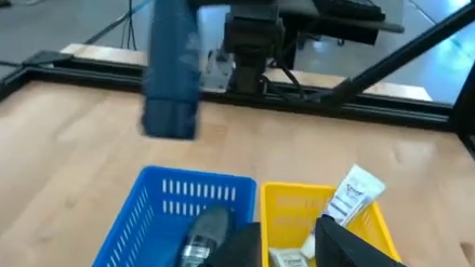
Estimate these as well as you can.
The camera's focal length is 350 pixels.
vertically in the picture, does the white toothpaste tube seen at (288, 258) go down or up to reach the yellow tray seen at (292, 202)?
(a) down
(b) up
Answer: (b)
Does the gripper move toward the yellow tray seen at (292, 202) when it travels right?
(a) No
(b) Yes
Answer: (b)
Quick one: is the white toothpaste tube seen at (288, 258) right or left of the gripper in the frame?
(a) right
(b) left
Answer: (a)
